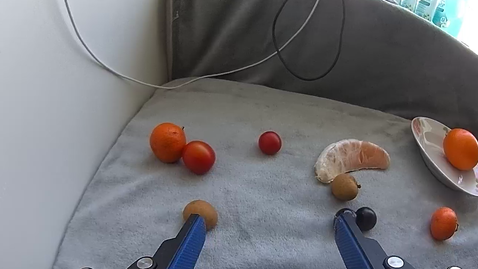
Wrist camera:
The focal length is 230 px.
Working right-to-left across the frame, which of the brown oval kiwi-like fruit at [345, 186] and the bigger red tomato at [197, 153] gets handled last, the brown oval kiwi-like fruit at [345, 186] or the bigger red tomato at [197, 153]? the bigger red tomato
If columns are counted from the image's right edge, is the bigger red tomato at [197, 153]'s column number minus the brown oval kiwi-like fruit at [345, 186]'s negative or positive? positive
